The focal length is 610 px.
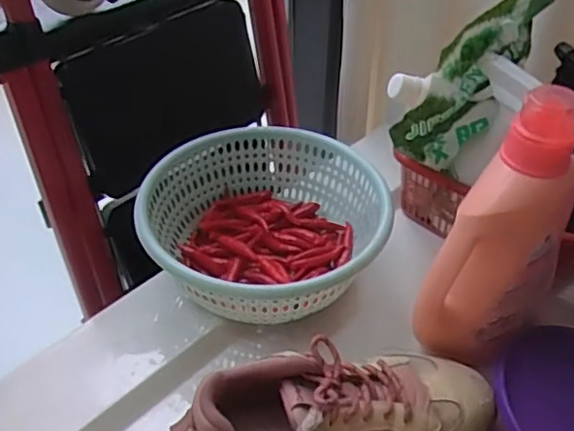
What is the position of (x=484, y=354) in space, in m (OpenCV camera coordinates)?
(0.164, 0.116, 0.512)

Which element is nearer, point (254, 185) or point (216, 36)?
point (254, 185)

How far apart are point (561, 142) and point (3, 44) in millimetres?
514

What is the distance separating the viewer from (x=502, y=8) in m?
0.536

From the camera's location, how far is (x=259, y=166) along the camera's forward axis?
65.9 centimetres

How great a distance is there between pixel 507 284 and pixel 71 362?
39.5cm

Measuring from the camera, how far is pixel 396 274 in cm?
67.6

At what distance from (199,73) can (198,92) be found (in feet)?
0.088

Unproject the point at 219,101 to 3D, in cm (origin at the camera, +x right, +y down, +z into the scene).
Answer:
(-9.8, -16.6, 87.9)

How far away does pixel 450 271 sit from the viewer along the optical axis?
46.6 cm

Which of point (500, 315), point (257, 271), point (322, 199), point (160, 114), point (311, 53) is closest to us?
point (500, 315)

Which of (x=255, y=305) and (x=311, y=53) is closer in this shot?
(x=255, y=305)

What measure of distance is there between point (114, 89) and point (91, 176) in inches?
4.28

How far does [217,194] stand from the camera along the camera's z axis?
654 millimetres

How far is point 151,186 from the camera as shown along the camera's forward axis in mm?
570

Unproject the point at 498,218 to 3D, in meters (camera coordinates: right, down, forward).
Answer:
(0.153, 0.002, 0.446)

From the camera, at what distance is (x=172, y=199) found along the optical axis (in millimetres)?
608

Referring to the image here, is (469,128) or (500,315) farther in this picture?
(469,128)

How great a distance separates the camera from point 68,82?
66.3cm

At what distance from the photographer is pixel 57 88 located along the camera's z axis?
63.9 centimetres

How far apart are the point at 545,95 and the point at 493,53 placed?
0.143m

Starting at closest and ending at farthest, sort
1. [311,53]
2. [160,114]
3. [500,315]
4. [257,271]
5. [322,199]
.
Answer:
[500,315] → [257,271] → [322,199] → [160,114] → [311,53]

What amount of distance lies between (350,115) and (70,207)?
396mm
